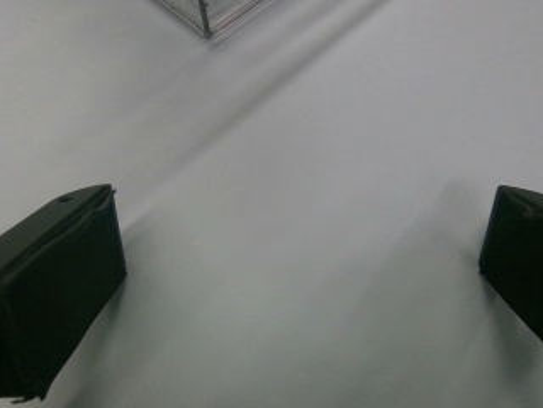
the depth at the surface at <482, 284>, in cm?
It's 9.5 cm away.
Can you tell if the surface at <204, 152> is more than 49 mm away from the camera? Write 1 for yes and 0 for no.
1
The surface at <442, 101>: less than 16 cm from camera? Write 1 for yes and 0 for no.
1
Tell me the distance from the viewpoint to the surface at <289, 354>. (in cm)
8.8 cm or so.
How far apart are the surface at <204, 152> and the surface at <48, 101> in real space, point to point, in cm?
5.4 cm
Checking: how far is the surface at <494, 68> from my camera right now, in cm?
Looks like 12.3 cm.
